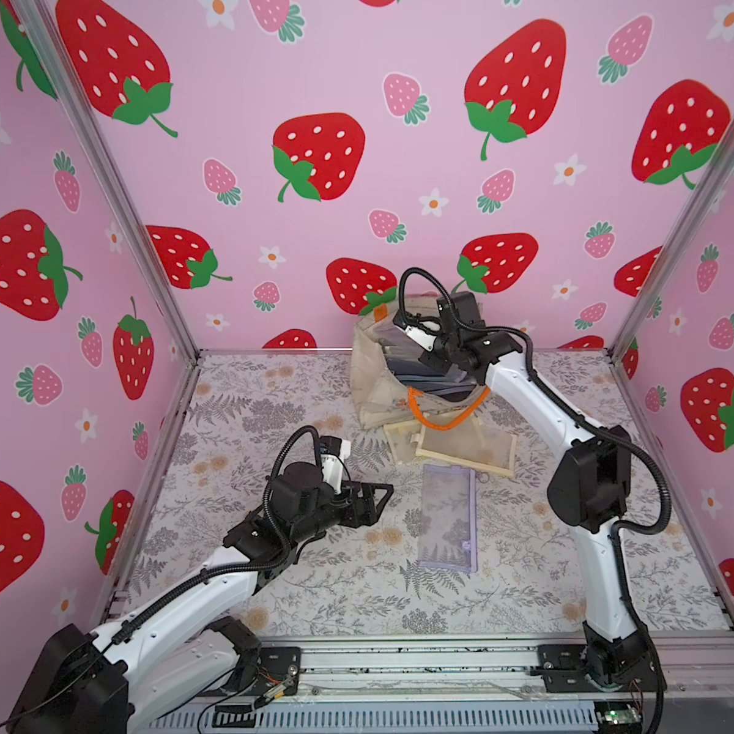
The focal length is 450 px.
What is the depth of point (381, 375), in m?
0.906
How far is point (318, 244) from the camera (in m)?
1.034
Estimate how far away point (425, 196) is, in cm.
94.6
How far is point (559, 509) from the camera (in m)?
0.614
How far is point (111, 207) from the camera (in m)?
0.911
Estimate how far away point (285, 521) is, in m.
0.614
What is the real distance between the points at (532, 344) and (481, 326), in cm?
9.1
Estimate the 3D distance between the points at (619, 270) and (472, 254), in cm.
36.3
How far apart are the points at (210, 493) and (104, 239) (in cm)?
56.7
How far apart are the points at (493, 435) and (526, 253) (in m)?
0.436
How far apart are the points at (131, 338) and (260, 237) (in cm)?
36.5
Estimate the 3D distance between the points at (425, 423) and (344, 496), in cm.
31.9
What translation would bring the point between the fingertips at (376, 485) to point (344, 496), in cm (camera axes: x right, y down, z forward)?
-4.9, -0.2, -9.3
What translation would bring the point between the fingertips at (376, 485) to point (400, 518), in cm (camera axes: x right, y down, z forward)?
5.0, 9.5, 12.9
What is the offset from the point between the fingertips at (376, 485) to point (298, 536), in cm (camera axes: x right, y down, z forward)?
-11.2, 4.2, -15.1
